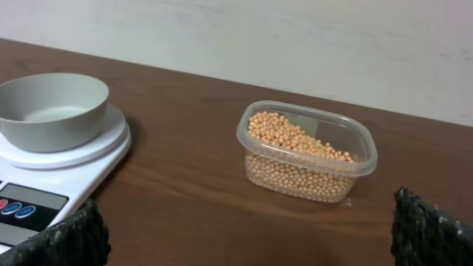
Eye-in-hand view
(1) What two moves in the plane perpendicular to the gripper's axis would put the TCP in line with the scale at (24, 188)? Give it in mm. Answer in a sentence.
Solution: To line the gripper up with the scale at (24, 188) in its own frame, it should move 213 mm left and 103 mm down.
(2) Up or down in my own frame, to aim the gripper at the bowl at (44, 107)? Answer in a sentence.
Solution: In the tool frame, the vertical direction toward the bowl at (44, 107) is down.
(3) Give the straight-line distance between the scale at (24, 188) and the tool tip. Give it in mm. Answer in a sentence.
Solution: The gap between the jaw tips and the scale at (24, 188) is about 284 mm.
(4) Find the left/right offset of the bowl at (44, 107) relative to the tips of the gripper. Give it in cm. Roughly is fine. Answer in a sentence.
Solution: The side-to-side move that centers the gripper on the bowl at (44, 107) is 25 cm left.
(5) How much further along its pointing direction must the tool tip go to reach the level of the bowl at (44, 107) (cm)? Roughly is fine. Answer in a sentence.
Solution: Counting only the direction the gripper points, the bowl at (44, 107) is ahead of the jaw tips by 26 cm.
